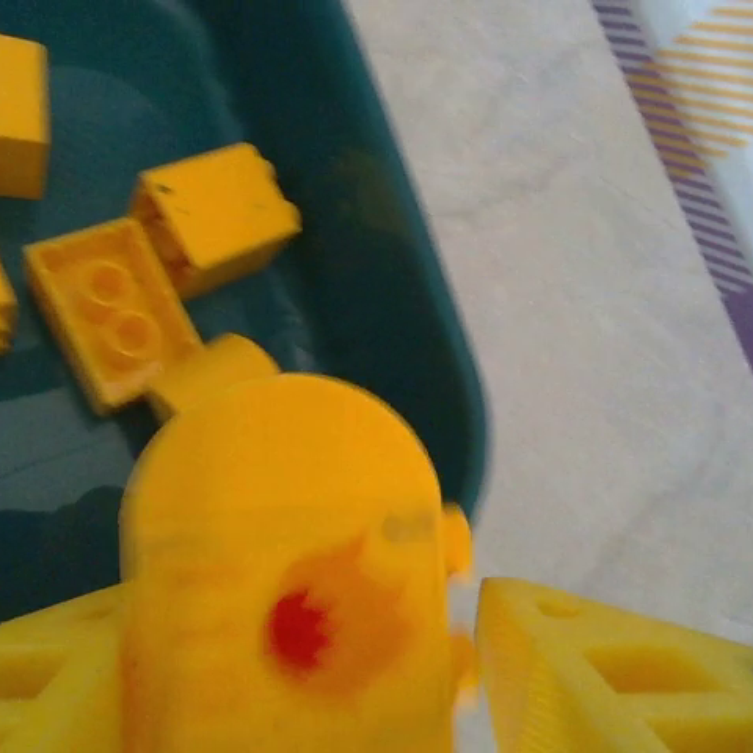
Q1. Sweeping right in the camera image, does the gripper travel toward or away from the orange lego seen at 113,309?
A1. away from

Q2. If this photo were printed and then turned round through a half circle, which side would the yellow lego seen at 214,215 be on, right or left?
A2. right

